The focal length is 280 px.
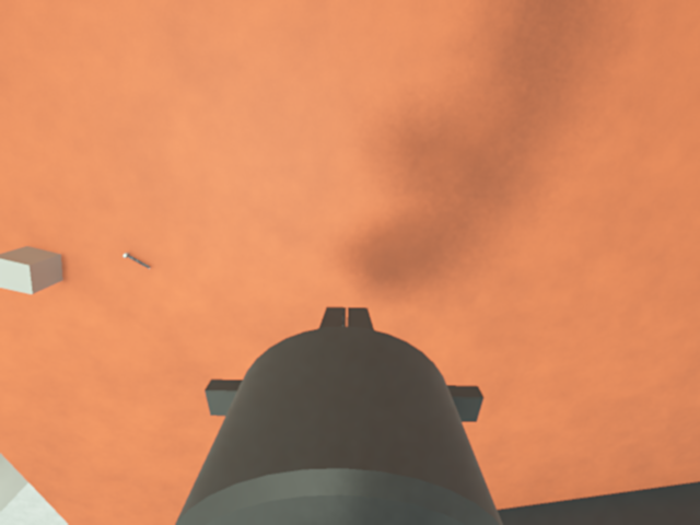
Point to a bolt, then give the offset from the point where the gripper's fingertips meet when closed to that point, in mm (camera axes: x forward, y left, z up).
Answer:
(132, 258), offset (107, 197, 35)

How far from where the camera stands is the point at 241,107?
215 mm

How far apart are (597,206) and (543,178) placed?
6.2 centimetres

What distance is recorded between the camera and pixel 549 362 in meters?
0.319

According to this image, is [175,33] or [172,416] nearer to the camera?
[175,33]

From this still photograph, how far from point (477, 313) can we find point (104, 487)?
535mm

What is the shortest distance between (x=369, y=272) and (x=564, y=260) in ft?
0.634

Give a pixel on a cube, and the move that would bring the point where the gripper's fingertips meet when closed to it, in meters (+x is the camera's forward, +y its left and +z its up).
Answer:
[30, 269], offset (0.083, 0.263, 0.026)

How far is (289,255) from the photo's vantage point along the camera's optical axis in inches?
10.25

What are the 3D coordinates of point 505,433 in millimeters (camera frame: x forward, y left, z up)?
(360, -203, -223)

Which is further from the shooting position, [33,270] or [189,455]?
[189,455]

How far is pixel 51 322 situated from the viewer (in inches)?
10.94

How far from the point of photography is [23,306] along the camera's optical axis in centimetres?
27.1

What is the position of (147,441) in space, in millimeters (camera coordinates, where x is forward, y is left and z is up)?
(344, 252, -222)

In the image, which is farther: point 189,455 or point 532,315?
point 189,455

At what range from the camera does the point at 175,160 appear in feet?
0.744

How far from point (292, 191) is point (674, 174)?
1.107ft

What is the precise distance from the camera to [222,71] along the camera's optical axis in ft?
0.675

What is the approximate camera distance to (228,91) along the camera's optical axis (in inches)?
8.28
